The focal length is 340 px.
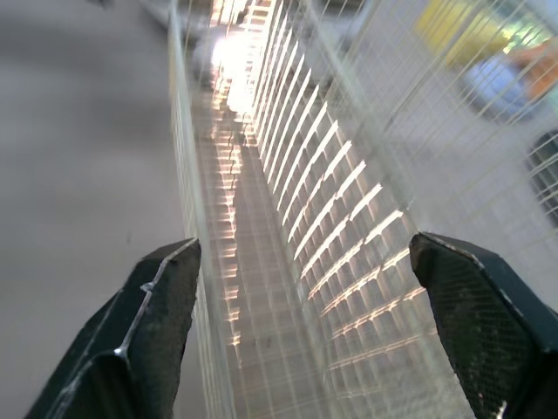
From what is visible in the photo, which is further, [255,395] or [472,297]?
[255,395]

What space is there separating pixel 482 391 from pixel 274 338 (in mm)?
157

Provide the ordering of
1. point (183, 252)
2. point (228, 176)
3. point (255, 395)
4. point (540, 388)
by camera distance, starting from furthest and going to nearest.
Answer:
1. point (228, 176)
2. point (255, 395)
3. point (183, 252)
4. point (540, 388)

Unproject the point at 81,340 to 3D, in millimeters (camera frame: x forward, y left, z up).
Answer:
(60, 35, -23)

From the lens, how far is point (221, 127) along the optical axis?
288mm

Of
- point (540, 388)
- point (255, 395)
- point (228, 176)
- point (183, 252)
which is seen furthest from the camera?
point (228, 176)

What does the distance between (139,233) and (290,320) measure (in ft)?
0.381

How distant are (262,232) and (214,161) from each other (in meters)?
0.070

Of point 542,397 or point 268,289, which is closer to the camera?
point 542,397

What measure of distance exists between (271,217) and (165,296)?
189 millimetres

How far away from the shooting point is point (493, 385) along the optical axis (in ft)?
0.219

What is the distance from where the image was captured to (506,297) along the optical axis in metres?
0.063

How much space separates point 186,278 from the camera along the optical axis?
0.088m

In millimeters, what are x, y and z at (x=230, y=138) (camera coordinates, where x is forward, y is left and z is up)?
(286, 41, 61)

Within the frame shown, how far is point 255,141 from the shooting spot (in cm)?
29.0

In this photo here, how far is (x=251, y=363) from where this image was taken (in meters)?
0.202

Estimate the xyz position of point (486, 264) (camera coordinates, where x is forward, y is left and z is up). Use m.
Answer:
(0.071, -0.043, -0.011)

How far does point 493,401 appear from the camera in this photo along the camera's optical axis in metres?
0.067

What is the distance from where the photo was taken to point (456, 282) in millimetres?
78

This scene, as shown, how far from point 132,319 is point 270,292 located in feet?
0.569

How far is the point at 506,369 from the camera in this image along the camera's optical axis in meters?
0.063

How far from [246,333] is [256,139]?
15.8cm

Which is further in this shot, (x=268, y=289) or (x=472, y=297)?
(x=268, y=289)
